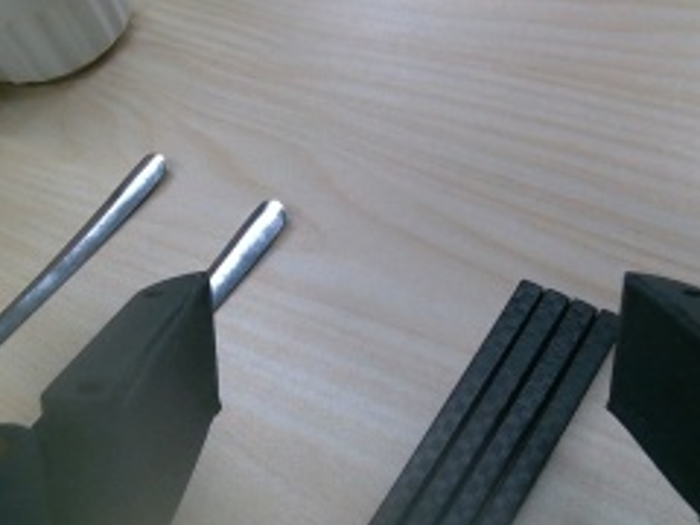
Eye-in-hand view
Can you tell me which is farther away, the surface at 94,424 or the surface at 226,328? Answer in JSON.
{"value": "surface at 226,328"}
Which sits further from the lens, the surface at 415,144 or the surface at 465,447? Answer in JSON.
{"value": "surface at 415,144"}
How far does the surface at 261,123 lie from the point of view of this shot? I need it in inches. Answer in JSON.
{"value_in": 8}
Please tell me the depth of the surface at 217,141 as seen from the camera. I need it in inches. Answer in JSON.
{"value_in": 8}
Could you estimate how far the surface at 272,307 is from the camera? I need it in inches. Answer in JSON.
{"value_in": 6}
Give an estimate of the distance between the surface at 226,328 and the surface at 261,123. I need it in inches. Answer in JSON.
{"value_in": 3}
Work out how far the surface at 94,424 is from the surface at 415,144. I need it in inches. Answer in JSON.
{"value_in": 6}
